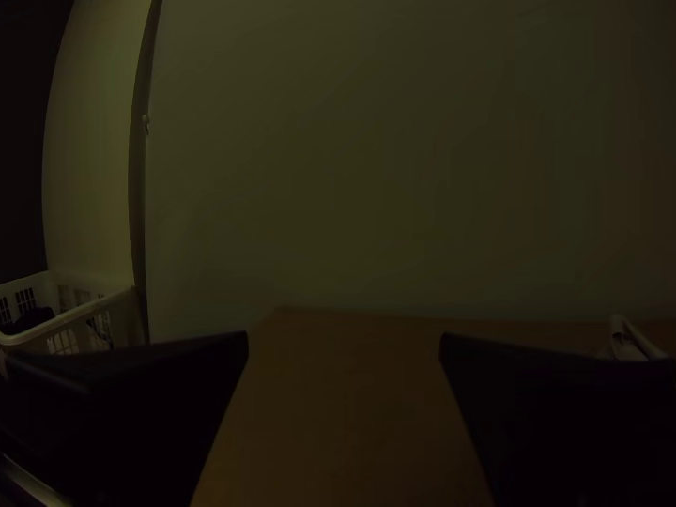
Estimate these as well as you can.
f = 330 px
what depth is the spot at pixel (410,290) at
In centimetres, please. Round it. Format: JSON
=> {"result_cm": 59}
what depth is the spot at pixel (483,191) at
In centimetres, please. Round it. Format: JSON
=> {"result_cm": 53}
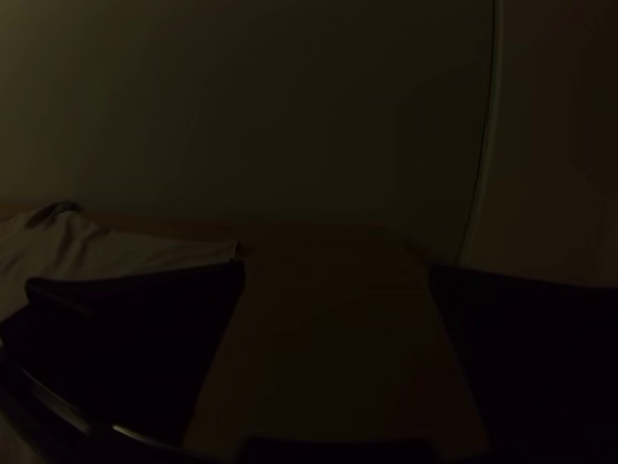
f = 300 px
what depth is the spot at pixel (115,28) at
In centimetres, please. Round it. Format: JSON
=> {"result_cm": 41}
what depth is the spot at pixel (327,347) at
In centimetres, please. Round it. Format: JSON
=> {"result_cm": 27}
